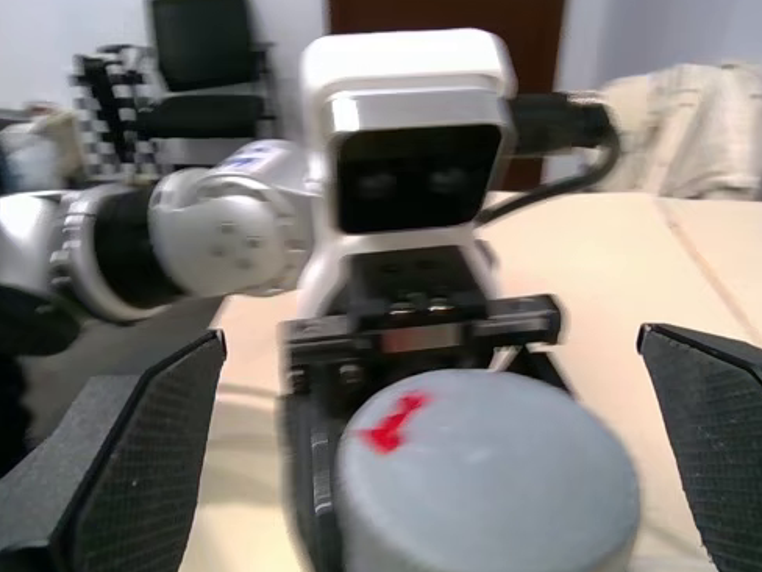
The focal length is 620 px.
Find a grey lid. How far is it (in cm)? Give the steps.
Location: (492, 500)
Edge pixels: (339, 457), (635, 531)
Apparent size = √((635 - 339)² + (531 - 457)²) = 305 px
Actual size ≈ 4.7 cm
Distance = focal length × actual size / apparent size = 620 × 4.7 / 305 = 9.6 cm
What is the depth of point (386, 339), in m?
0.151
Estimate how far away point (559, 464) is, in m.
0.095
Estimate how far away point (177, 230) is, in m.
0.250
